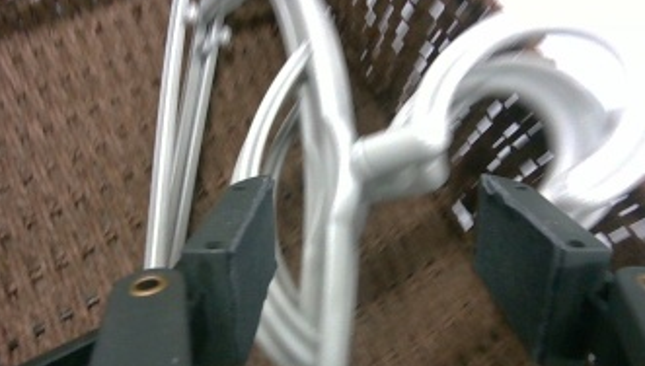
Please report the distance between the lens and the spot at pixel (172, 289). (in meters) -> From the lens, the spot at pixel (172, 289) is about 0.069 m away.
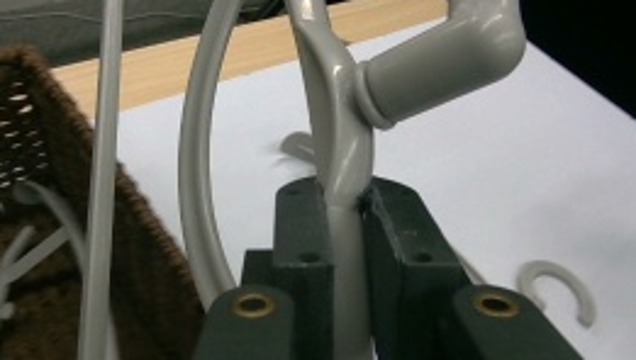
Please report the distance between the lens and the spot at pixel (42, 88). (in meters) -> From the lens, the spot at pixel (42, 88) is about 0.285 m away.
